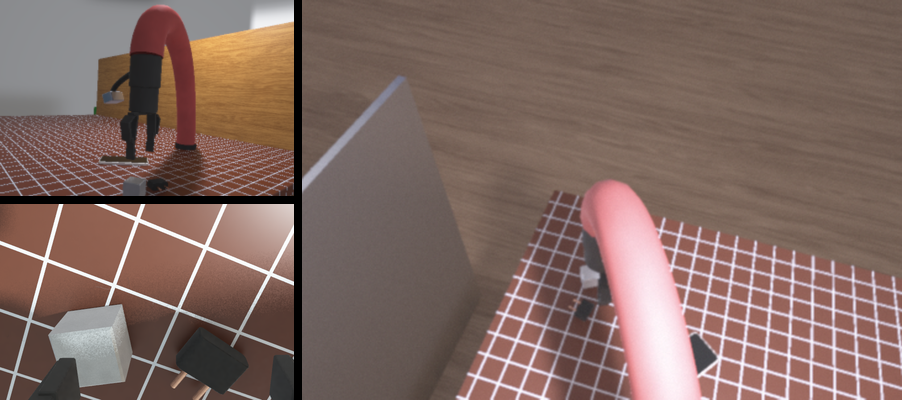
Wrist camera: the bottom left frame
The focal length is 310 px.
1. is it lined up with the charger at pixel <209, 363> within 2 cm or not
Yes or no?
No
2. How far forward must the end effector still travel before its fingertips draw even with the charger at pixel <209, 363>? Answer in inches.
I'd say 2 in.
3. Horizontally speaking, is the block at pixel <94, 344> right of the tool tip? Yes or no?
No
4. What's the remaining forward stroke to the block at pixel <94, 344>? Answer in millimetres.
40 mm ahead.
